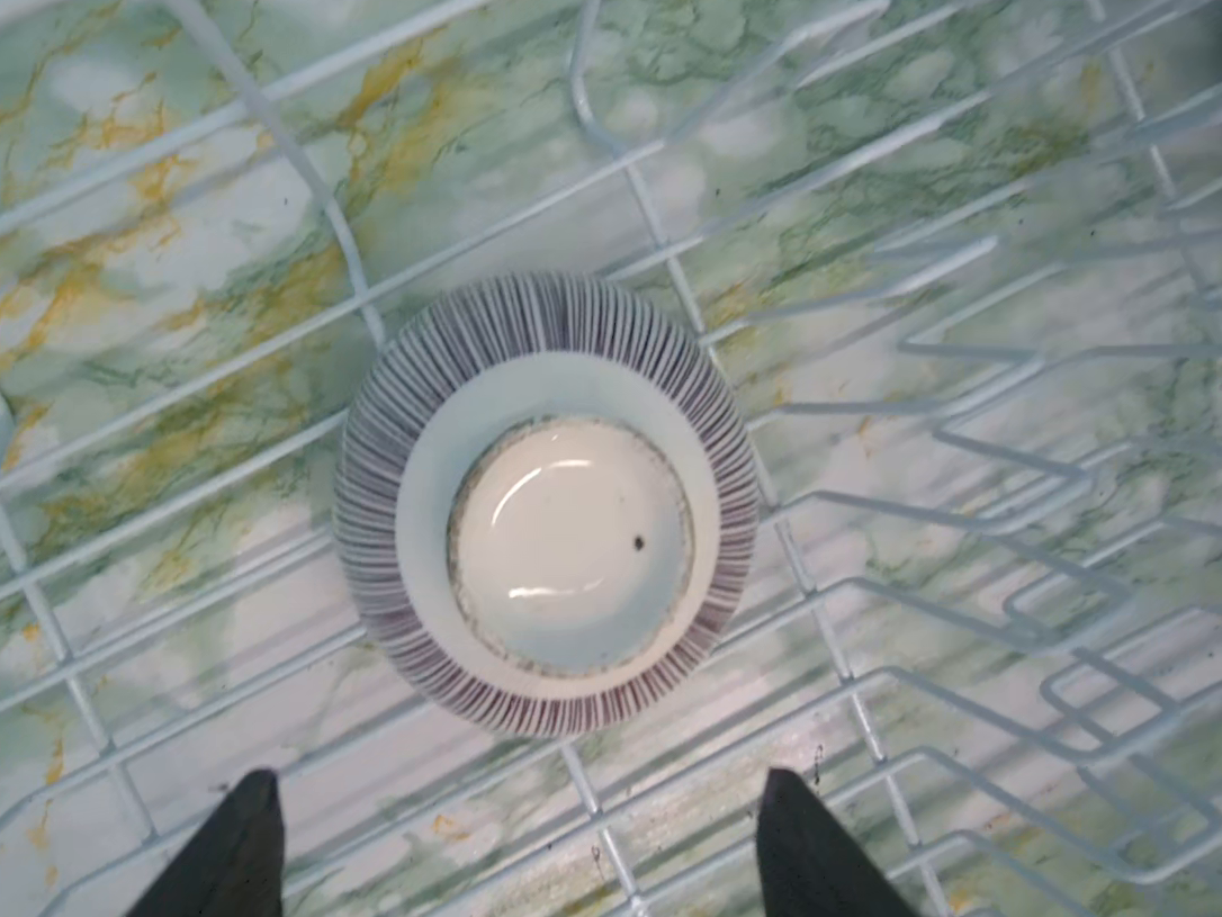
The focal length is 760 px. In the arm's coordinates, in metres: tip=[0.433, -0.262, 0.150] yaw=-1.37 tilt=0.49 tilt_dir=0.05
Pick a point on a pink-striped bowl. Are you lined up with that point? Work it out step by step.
Pink-striped bowl: pixel (545, 511)
Where the gripper would land: (486, 657)
Gap right in the picture: about 0.011 m
Gap up in the picture: about 0.026 m
Picture right, in the arm's axes = (cos(yaw), sin(yaw)) = (cos(-1.37), sin(-1.37)) = (0.199, -0.980)
Picture up, in the arm's axes = (-sin(yaw), cos(yaw)) = (0.980, 0.199)
Move = gap right * picture right + gap up * picture up = 0.011 * (0.199, -0.980) + 0.026 * (0.980, 0.199) = (0.028, -0.006) m
New position = tip + move = (0.433, -0.262) + (0.028, -0.006) = (0.461, -0.268) m
Length of the move = sqrt(0.028^2 + (-0.006)^2) = 0.029 m
Lined up (within 0.02 m)? 0.029 >= 0.02, so no
